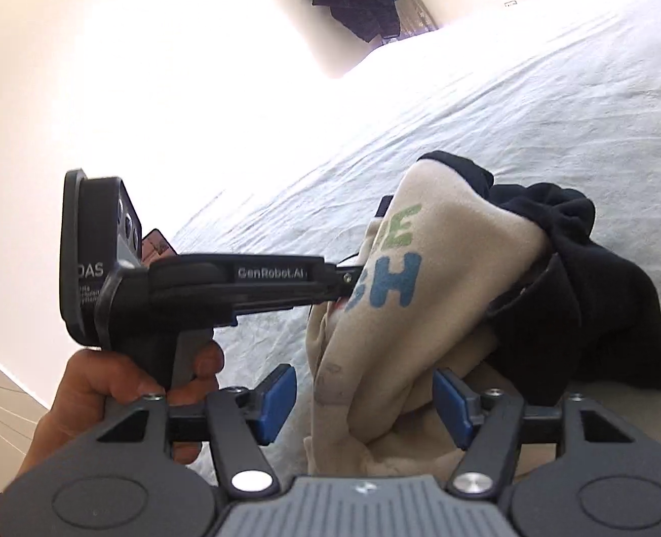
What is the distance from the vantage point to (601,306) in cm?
12.1

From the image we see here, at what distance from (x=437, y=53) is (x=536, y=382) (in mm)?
1130

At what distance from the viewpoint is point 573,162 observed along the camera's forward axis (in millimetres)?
302

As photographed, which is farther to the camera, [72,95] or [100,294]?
[72,95]

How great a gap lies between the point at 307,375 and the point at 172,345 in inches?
6.12

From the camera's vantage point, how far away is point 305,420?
0.277m

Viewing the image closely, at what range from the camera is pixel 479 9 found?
6.467 feet

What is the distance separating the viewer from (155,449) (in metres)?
0.063

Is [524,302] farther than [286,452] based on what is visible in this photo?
No

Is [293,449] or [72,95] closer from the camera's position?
[293,449]

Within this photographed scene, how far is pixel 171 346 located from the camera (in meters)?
0.185

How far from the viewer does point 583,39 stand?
497mm

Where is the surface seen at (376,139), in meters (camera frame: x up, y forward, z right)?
(0.242, 0.675, 0.083)

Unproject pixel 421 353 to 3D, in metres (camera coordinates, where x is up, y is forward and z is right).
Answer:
(-0.031, 0.135, 0.033)

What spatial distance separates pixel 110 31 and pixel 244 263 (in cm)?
208.3

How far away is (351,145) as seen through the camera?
0.740 m

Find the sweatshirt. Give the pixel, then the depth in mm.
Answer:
(440, 301), 135 mm

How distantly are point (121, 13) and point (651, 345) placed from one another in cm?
229.9
